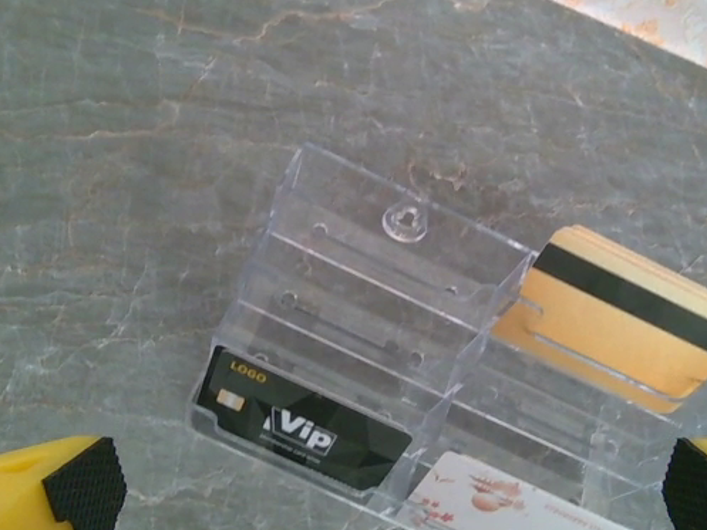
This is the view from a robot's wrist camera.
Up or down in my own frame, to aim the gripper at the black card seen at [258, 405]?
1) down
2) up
1) down
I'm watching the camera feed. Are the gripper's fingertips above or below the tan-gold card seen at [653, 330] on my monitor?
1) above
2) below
2) below
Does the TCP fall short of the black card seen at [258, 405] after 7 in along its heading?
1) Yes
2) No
2) No
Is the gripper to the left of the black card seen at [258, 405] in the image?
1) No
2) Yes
1) No
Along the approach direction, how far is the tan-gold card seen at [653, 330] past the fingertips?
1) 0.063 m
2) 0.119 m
2) 0.119 m
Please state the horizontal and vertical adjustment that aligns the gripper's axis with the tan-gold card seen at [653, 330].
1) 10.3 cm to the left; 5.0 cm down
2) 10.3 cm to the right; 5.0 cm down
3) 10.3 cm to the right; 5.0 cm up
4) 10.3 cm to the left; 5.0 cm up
2) 10.3 cm to the right; 5.0 cm down
